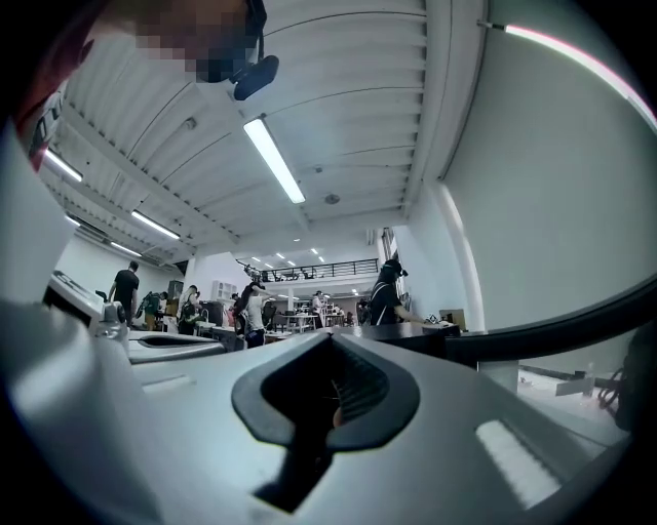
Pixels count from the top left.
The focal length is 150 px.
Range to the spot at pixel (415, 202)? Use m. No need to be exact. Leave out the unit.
2.2
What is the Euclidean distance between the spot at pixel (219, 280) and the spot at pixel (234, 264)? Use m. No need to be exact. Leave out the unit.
0.8
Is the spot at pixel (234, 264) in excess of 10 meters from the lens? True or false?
false
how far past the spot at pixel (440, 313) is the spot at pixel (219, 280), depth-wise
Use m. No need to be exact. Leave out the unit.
2.7
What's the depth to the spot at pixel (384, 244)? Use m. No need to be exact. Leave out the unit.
4.8
